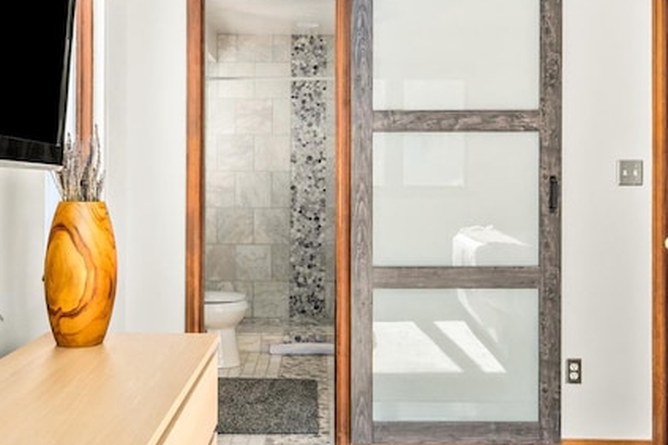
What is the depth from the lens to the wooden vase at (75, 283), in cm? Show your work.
Edges: (80, 201), (80, 347)
True span parallel to the image plane ≈ 36.5 cm
Apparent span = 347 - 201 = 146 px
Focal length ≈ 760 px
Distance = focal length * true span / apparent span = 760 * 36.5 / 146 = 190.0 cm
